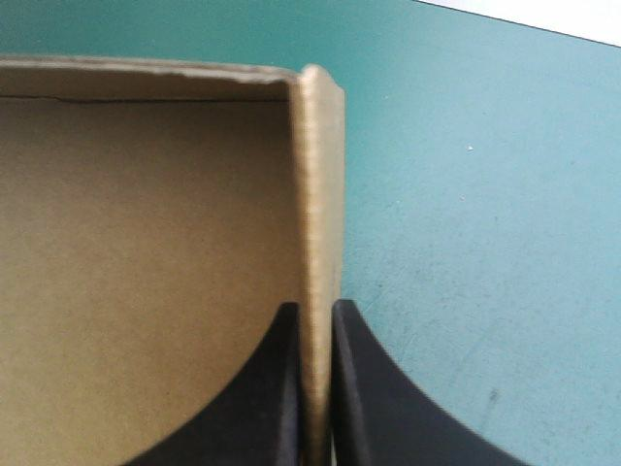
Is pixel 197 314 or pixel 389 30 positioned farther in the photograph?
pixel 389 30

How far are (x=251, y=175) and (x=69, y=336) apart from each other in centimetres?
9.1

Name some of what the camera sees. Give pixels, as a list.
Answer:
- end wall (320, 193)

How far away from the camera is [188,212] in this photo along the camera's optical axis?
0.170m

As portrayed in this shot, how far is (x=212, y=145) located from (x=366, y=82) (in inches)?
14.01

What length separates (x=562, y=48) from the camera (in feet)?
1.584

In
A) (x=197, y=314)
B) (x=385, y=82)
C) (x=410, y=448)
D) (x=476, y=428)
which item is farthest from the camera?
(x=385, y=82)

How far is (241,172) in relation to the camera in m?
0.167

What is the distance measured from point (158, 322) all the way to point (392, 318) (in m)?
0.262

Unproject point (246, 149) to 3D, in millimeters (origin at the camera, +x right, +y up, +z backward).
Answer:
(-22, 21, -166)

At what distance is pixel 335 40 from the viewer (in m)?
0.519

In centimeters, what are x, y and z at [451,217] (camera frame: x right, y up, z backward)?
(12.7, -0.7, -42.8)

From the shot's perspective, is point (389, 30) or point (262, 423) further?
point (389, 30)

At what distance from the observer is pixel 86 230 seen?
175 mm

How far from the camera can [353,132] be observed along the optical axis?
472 mm

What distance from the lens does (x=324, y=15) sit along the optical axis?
53.4cm

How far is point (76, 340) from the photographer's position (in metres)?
0.178

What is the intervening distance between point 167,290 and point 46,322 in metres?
0.048
